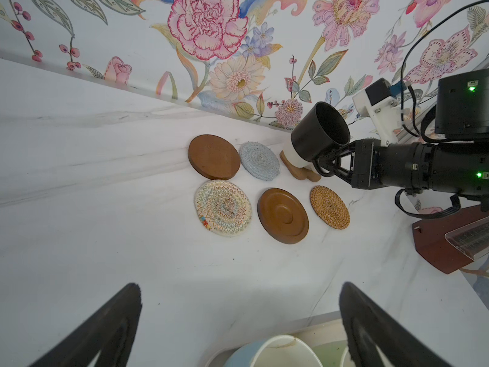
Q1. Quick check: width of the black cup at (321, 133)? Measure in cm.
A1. approximately 7.3 cm

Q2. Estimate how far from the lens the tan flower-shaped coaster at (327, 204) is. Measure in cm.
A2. approximately 47.3 cm

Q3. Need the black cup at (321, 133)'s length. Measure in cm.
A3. approximately 10.4 cm

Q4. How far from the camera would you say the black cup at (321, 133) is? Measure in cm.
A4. approximately 34.2 cm

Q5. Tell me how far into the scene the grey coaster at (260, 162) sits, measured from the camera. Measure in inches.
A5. approximately 18.3 in

